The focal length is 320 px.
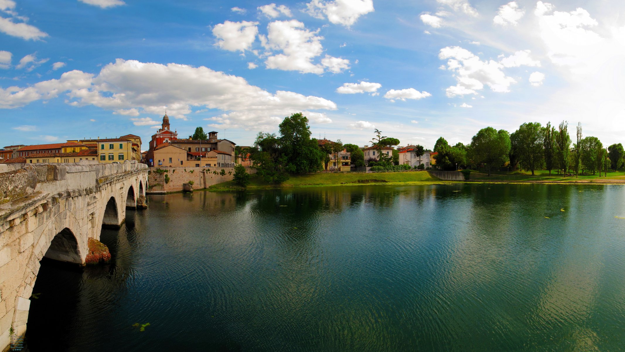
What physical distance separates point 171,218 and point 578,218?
46.7 m

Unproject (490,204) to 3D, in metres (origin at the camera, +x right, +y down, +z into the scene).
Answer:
(26.75, 4.33, 47.41)

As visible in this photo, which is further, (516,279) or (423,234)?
(423,234)

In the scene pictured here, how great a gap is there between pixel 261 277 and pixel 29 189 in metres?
11.9

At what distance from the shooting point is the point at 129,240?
1051 inches

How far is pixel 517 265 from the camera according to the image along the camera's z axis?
20.9m

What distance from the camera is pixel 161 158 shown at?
73.4 meters

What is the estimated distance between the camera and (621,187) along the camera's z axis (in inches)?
2734

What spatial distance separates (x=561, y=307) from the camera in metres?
15.3

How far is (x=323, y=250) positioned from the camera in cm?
2483

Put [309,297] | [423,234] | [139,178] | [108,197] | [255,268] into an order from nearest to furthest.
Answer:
[309,297], [255,268], [108,197], [423,234], [139,178]

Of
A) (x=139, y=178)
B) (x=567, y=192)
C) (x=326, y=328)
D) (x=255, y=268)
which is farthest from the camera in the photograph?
(x=567, y=192)

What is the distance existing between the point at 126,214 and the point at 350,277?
106 ft

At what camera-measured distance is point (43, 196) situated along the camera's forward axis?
11.6 m

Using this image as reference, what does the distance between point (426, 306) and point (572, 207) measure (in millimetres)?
41205

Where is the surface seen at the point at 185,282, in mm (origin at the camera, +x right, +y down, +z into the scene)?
(-7425, 6171, 18391)

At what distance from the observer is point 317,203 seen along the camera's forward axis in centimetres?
5122

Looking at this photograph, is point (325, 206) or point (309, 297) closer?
point (309, 297)

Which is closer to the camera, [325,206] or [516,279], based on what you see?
[516,279]

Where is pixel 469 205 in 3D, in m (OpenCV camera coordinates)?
(23.46, 4.43, 47.06)

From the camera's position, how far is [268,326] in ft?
44.9

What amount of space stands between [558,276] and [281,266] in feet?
55.9

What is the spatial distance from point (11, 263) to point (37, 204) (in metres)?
2.23
